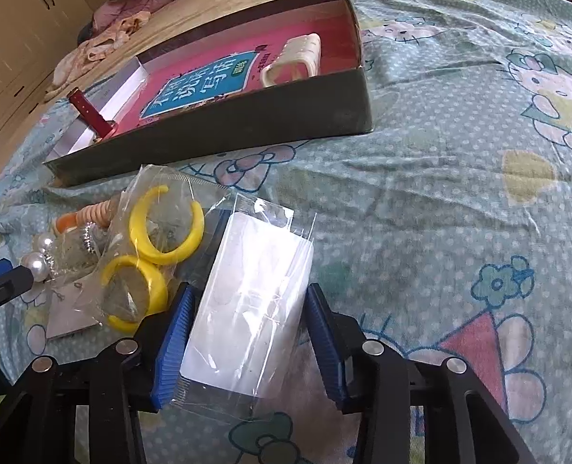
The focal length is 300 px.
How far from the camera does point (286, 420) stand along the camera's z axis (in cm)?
9.7

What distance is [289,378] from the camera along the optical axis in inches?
4.23

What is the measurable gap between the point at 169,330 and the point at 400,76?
0.20 m

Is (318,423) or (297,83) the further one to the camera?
(297,83)

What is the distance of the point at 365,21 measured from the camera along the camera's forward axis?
240mm

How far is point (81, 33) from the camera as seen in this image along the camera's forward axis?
0.97 metres

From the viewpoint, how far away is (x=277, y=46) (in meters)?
0.25

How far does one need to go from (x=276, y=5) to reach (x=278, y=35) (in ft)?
0.14

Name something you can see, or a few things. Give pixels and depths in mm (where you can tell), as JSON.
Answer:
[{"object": "clear bag", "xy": [252, 315]}, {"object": "yellow earring bag", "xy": [151, 249], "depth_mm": 117}, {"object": "cream clip", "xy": [293, 60], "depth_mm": 129}]

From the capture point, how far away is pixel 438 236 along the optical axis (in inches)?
4.40

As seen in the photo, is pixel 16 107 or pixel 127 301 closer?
pixel 127 301

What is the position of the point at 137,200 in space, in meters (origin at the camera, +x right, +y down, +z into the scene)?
(-0.071, -0.015, 0.128)

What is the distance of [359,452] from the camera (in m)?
0.05

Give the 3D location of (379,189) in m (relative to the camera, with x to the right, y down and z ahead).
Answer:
(0.044, -0.019, 0.132)

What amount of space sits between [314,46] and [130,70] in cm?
30.8

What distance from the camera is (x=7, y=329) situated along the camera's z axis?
0.17 meters

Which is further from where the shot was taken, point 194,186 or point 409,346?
point 194,186

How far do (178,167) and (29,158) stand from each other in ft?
1.37
